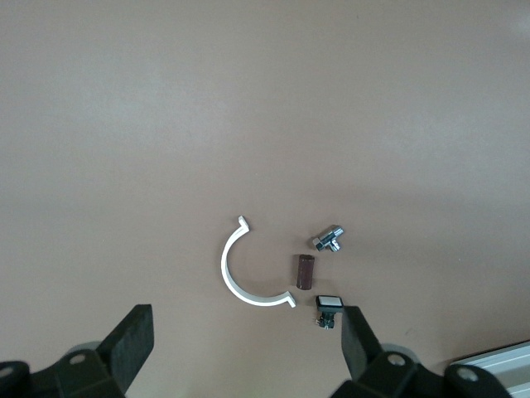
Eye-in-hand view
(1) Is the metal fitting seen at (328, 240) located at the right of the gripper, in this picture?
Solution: Yes.
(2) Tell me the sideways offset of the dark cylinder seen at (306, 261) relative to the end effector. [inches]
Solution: right by 3.2
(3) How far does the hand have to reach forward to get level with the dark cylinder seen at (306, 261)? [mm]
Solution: 421
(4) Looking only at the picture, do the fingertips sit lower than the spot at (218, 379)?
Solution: No.
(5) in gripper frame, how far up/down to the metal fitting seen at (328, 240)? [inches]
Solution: down by 1.7
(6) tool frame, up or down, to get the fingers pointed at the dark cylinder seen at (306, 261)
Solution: down
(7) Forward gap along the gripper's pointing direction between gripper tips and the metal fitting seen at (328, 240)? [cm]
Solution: 42.3
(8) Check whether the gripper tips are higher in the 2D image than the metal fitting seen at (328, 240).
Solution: No.
